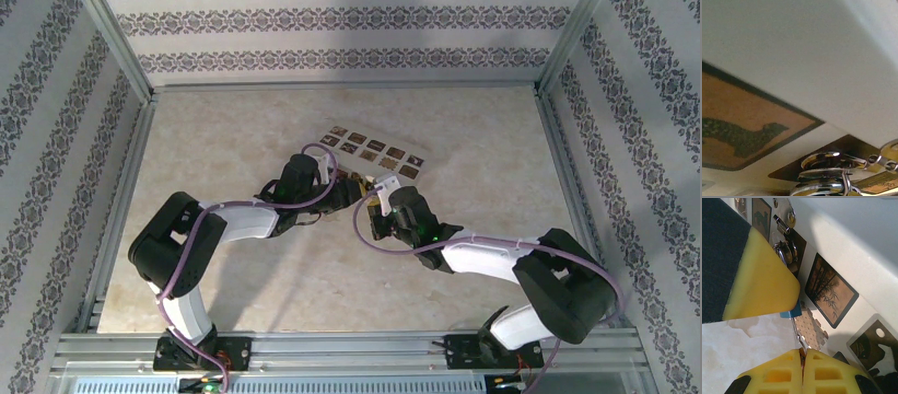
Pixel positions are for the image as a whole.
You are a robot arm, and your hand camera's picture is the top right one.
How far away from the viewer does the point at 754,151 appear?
61mm

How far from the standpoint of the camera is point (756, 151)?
61 mm

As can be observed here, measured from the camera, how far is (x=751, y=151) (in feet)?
0.20

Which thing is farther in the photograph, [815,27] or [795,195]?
[795,195]

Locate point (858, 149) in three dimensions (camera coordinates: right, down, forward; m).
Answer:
(0.015, 0.013, 0.065)

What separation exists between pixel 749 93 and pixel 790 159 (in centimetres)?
2.9

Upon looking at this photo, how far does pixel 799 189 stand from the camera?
0.07m

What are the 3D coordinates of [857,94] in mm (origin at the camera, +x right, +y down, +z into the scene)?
(10, -1, 45)

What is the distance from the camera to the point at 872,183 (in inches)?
3.66

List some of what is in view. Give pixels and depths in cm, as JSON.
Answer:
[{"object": "curved steel shackle", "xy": [819, 189], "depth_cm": 7.0}, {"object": "cream box", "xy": [784, 39], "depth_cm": 3.5}]

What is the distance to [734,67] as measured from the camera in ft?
0.12

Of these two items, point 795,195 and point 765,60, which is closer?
point 765,60

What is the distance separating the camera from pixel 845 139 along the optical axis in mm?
59

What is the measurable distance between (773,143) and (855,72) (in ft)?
0.09

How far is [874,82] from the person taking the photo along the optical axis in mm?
43

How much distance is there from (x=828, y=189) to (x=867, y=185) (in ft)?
0.10

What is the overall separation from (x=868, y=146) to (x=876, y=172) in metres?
0.02

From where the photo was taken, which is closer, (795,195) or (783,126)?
(783,126)
